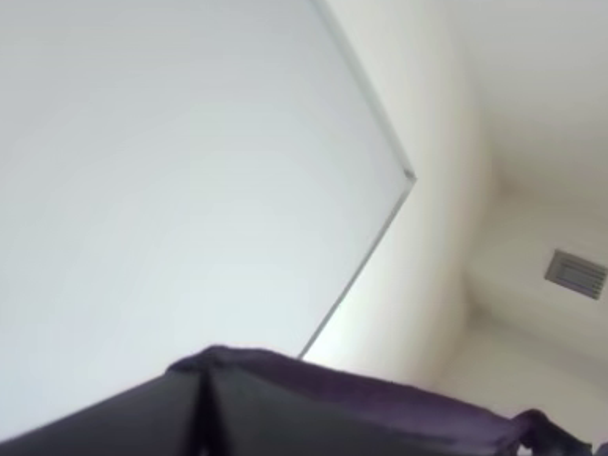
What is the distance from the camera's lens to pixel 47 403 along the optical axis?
871 millimetres

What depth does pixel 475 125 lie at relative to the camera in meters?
1.80

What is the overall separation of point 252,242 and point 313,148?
0.844ft

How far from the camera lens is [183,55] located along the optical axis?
89.7cm

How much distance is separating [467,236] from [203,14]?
138.6 centimetres

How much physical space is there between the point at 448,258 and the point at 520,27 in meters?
0.84

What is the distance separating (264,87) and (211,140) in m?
0.17

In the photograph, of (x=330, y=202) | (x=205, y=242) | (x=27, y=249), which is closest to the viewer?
(x=27, y=249)

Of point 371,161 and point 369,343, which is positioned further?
point 369,343

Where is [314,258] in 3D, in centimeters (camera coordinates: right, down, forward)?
(2.8, 7.4, 132.1)

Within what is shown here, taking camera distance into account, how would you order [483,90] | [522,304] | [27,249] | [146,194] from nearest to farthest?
[27,249] → [146,194] → [483,90] → [522,304]

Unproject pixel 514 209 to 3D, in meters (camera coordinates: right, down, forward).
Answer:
(0.864, -0.074, 2.096)

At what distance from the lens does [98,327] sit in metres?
0.91

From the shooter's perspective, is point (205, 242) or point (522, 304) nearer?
point (205, 242)

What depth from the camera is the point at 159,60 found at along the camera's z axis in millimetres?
863

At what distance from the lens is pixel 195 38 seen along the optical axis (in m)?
0.91

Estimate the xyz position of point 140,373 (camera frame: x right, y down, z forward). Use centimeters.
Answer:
(-31.7, 29.0, 101.1)

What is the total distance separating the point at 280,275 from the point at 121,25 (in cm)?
66.7

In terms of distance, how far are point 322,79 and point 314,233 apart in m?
0.36

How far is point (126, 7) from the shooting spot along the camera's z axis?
0.79 meters

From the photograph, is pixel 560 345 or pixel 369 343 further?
pixel 560 345

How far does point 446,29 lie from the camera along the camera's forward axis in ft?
4.97

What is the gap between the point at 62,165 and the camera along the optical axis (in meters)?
0.78
